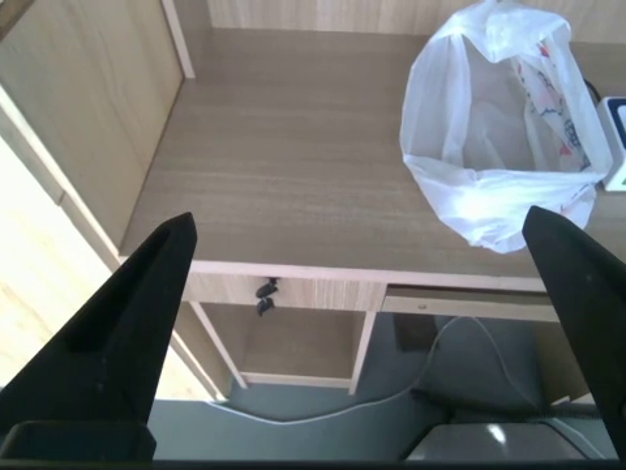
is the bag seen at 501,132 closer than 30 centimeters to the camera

No

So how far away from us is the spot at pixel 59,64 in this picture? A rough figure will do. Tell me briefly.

Approximately 37 centimeters.

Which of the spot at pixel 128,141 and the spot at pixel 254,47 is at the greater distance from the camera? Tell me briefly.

The farther one is the spot at pixel 254,47.

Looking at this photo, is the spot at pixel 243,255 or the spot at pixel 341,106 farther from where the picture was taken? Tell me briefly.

I'd go with the spot at pixel 341,106.

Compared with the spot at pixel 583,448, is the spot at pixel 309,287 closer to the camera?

Yes

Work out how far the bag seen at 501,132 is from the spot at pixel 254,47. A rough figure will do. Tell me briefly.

Somewhere around 41 centimeters.

